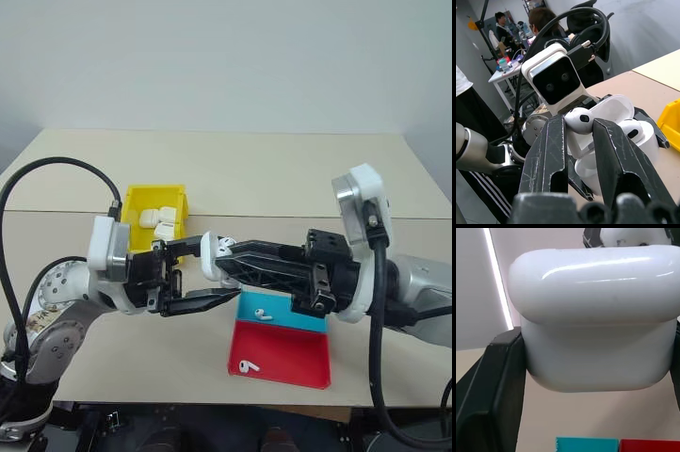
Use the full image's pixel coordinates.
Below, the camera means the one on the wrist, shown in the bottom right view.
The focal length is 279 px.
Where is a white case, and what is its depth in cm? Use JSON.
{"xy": [604, 316], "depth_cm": 7.4}
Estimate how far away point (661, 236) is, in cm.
10.1
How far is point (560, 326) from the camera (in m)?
0.078
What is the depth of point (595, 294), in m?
0.071
